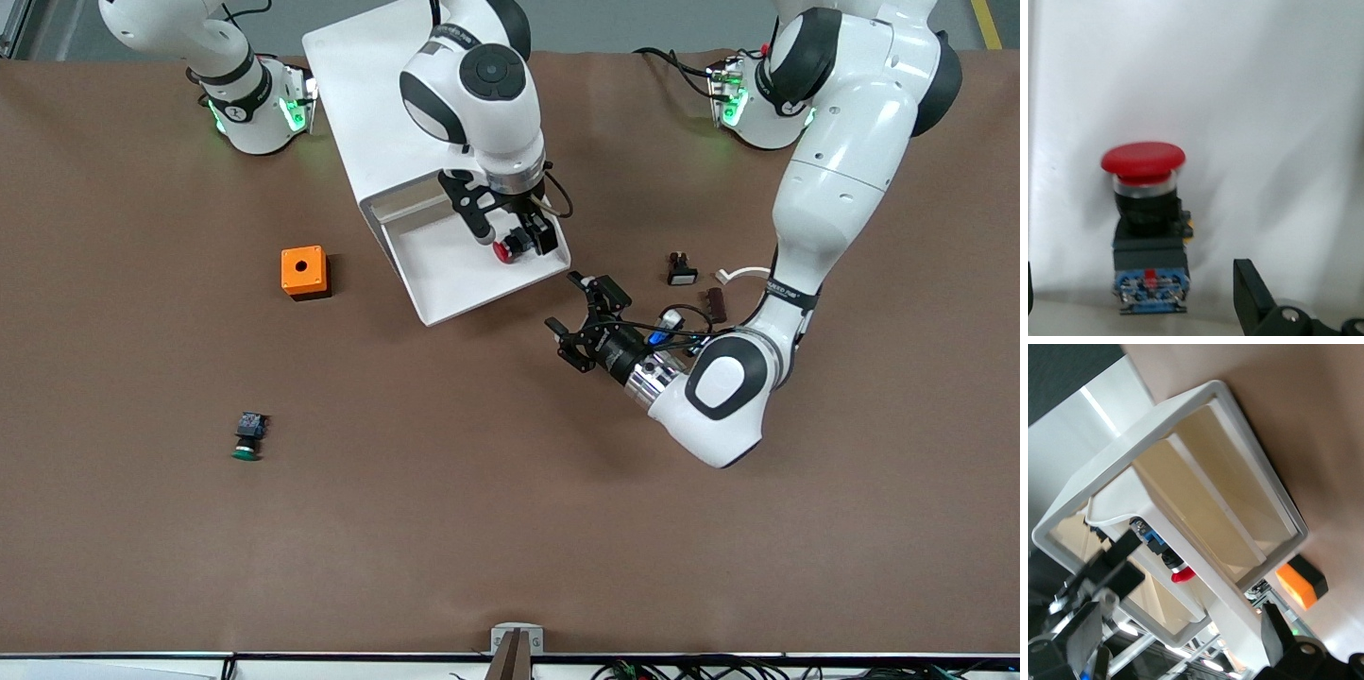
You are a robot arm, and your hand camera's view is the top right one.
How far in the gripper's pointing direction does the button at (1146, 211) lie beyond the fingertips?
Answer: The along-axis distance from the fingertips to the button at (1146, 211) works out to 8.6 cm.
